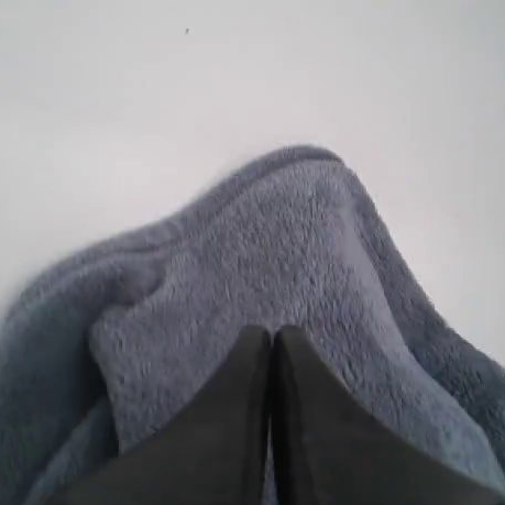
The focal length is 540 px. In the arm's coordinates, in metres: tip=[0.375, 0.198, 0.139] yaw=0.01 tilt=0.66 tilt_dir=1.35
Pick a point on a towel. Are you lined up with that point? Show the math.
Towel: pixel (112, 340)
Where the gripper would land if it went straight down: (204, 395)
Error right in the picture ≈ -0.042 m
Error up in the picture ≈ 0.020 m
Picture right, in the arm's axes = (cos(yaw), sin(yaw)) = (cos(0.01), sin(0.01)) = (1.000, 0.010)
Picture up, in the arm's axes = (-sin(yaw), cos(yaw)) = (-0.010, 1.000)
Move = error right × picture right + error up × picture up = -0.042 × (1.000, 0.010) + 0.020 × (-0.010, 1.000) = (-0.042, 0.020) m
Goal = tip + move = (0.375, 0.198) + (-0.042, 0.020) = (0.333, 0.218) m
Distance to move = √((-0.042)² + 0.020²) = 0.047 m
Lined up (within 0.02 m)? 0.047 ≥ 0.02, so no
